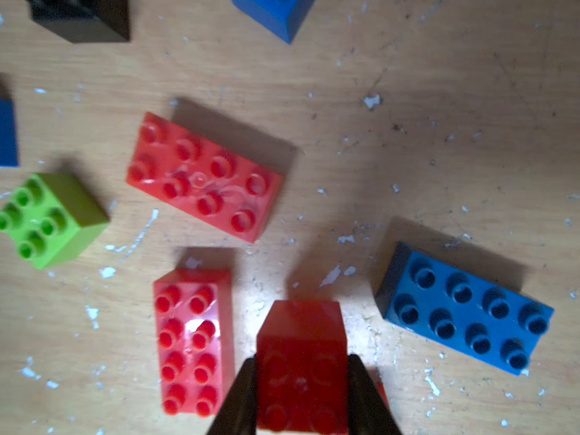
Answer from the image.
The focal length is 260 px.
How far is the long blue brick at <465, 314> from where the picture was taken (cm)? Digits only.
11.1
The surface at <309, 42>: more than 19 centimetres from the lens or not? True or false?
false
What's the distance between the long blue brick at <465, 314> and the long red brick at <192, 340> (cm)? Digits only.
12.1
Need the farther of the small red brick at <301, 326> and the long red brick at <192, 340> from the camera.
long red brick
Tell me how far into the scene the green brick at <49, 219> sits, measured from the camera. Use cm. Digits only.
12.1
How far away from the viewer does the surface at <440, 394> sit (cm)? Digits only.
13.5
Along the viewing direction, how far away is the surface at <466, 185> (cm)? Digits only.
12.3
Depth-wise, which is further back, the surface at <329, 323> or the surface at <448, 206>?
surface at <448, 206>
